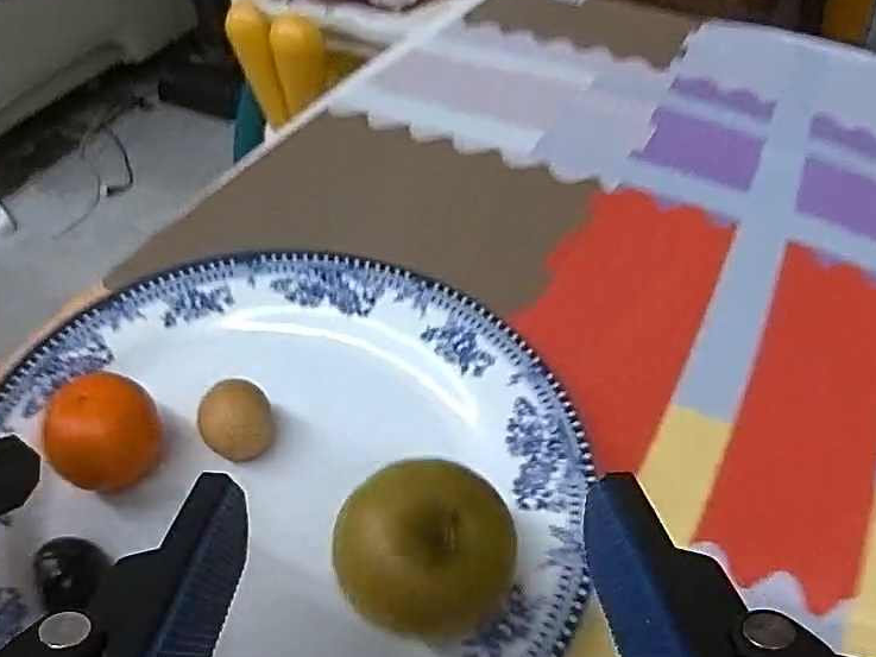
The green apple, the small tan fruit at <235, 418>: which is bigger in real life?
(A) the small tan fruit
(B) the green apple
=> B
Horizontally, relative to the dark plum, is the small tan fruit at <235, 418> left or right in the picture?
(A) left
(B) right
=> B
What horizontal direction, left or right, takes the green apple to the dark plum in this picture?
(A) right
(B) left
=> B
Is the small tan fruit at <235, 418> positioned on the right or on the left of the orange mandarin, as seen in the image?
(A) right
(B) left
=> A
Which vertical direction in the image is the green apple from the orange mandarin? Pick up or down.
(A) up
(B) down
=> B
